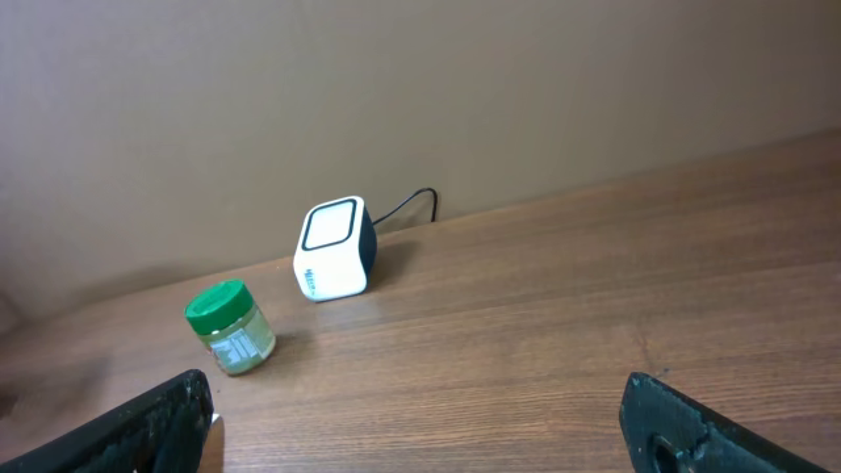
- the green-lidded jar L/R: left
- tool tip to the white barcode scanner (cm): 43.3
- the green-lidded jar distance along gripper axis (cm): 28.1
